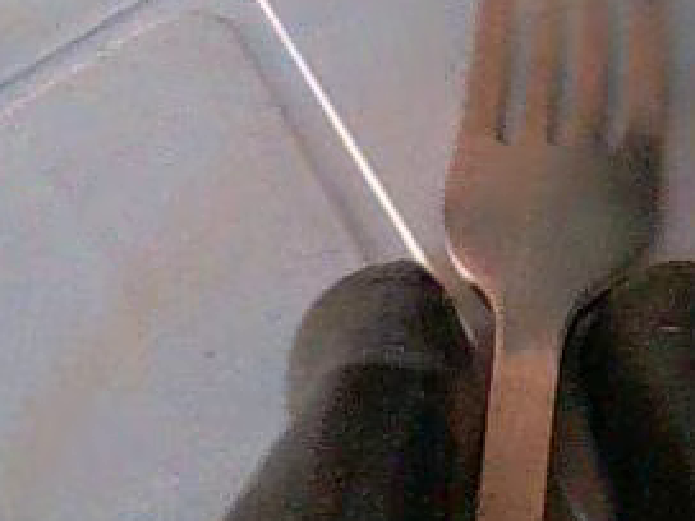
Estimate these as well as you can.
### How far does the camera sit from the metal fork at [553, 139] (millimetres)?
It's about 109 millimetres away.

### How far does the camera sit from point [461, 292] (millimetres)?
It's about 105 millimetres away.

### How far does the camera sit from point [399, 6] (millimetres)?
It's about 124 millimetres away.

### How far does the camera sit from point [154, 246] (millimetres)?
It's about 116 millimetres away.

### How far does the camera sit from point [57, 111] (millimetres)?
It's about 130 millimetres away.

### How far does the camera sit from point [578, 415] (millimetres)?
It's about 95 millimetres away.

